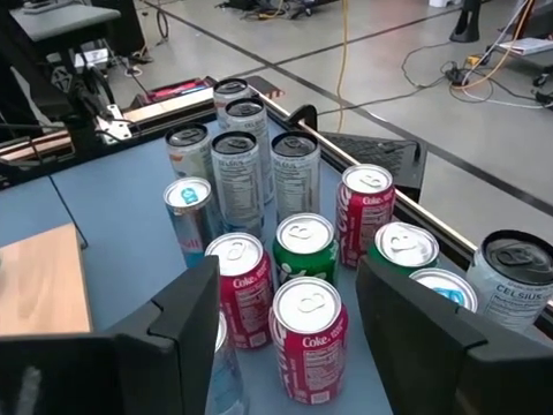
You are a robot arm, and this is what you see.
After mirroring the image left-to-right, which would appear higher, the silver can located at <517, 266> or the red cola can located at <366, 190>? The red cola can
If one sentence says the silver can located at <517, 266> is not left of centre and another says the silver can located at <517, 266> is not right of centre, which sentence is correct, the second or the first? The first
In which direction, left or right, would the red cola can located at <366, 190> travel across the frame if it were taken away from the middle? Right
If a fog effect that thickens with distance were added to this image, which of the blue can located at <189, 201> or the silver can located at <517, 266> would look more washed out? The blue can
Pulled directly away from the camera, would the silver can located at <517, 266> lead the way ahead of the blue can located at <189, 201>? No
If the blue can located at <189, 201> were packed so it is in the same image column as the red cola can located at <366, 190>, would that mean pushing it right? Yes
